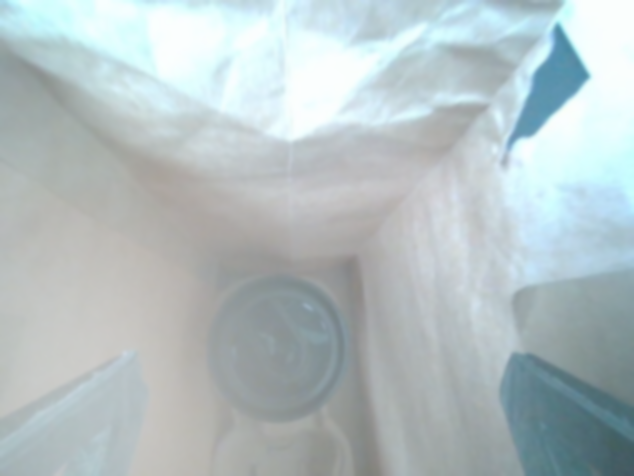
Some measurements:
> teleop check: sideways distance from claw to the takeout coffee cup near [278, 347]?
left 2.6 cm
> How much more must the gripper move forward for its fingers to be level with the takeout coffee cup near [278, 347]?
11.3 cm
